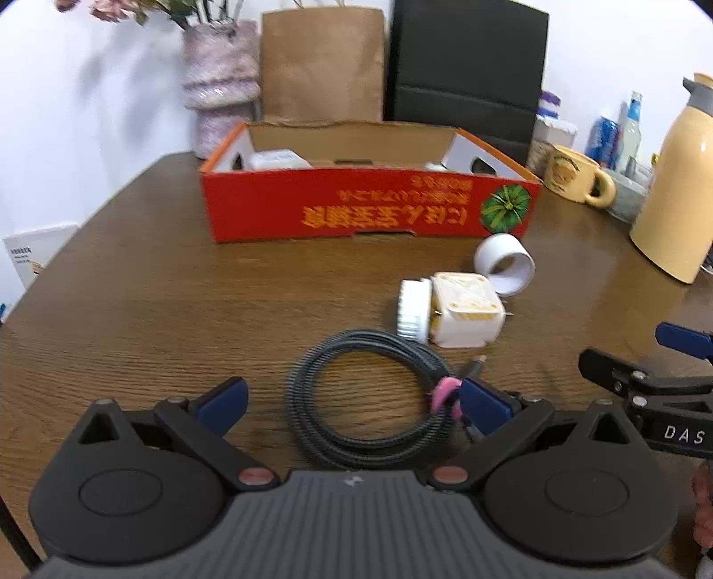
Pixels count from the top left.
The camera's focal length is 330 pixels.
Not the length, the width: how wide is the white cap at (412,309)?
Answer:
Maybe 19 millimetres.
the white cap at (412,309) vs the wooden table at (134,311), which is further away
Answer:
the wooden table
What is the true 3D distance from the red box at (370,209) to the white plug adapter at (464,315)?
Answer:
Somewhere around 141 millimetres.
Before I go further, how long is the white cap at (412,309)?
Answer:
That's around 36 millimetres.
